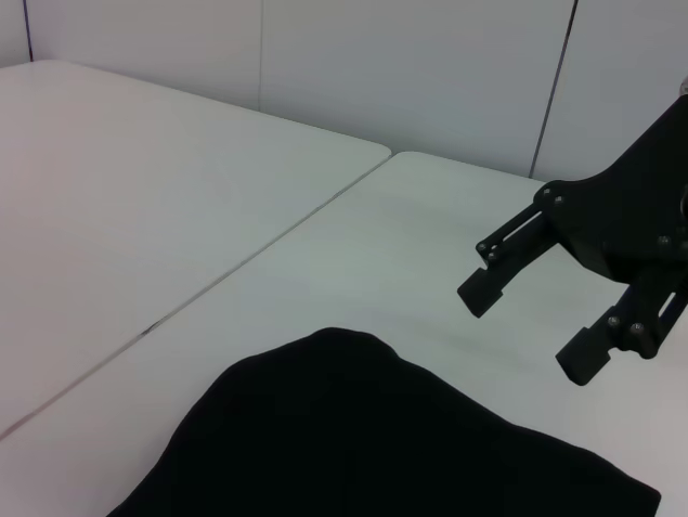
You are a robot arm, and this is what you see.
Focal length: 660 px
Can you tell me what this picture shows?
A black robotic gripper reaches in from the right over a pale tabletop, with a large plain black shape at the bottom and light panels behind.
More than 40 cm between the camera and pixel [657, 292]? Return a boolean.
False
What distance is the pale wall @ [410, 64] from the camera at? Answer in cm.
78.4 cm or so.
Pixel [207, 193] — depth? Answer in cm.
It's about 64.3 cm away.
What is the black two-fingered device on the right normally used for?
It is normally used for gripping and picking things up.
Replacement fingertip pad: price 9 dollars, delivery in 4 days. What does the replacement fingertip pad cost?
9 dollars
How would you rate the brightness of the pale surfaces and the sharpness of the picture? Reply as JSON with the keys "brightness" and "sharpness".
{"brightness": "moderate", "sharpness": "fairly clear"}
